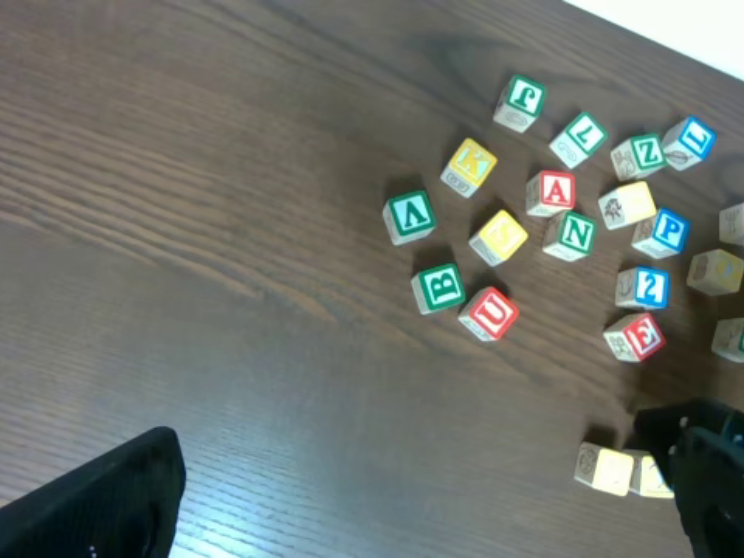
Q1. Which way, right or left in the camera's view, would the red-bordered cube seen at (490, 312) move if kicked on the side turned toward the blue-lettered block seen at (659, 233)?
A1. left

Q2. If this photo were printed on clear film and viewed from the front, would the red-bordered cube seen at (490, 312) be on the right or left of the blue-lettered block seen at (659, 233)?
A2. left

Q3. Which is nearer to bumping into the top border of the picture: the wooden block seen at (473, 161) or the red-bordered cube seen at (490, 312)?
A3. the wooden block

